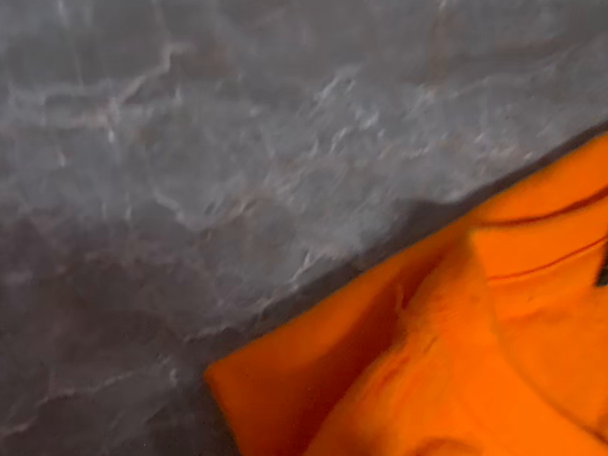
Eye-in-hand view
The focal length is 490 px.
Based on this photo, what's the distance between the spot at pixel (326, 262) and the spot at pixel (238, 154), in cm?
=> Estimated: 4 centimetres.
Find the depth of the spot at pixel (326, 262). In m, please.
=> Looks like 0.13 metres.
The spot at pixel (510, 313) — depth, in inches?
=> I'd say 5 inches.
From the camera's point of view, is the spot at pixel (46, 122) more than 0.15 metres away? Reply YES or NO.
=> NO
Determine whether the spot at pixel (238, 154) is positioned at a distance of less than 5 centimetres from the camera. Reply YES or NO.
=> NO
